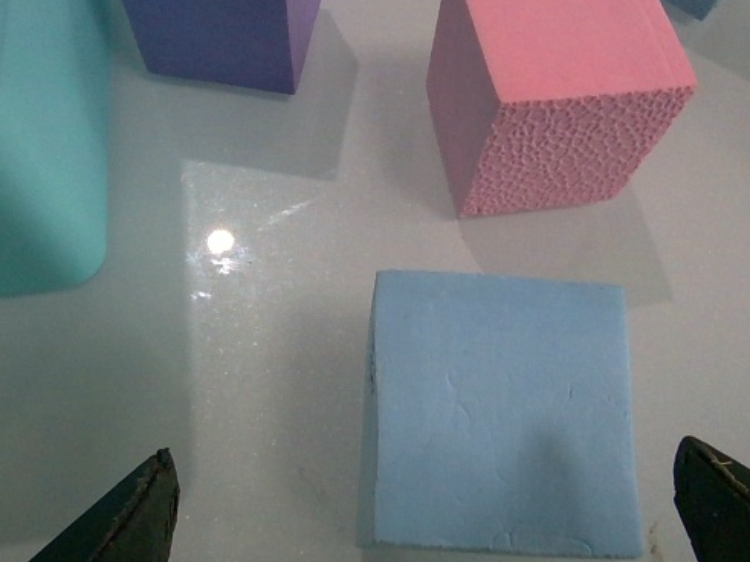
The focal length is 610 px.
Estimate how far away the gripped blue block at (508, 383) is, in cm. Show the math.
True span ≈ 5.9 cm
Opposite edges: (499, 551), (514, 278)
Apparent span = √((514 − 499)² + (551 − 278)²) = 273 px
Distance from the camera = focal length × true span / apparent span = 610 × 5.9 / 273 = 13.2 cm
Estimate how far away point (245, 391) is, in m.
0.193
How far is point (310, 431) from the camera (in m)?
0.189
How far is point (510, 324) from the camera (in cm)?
13.6
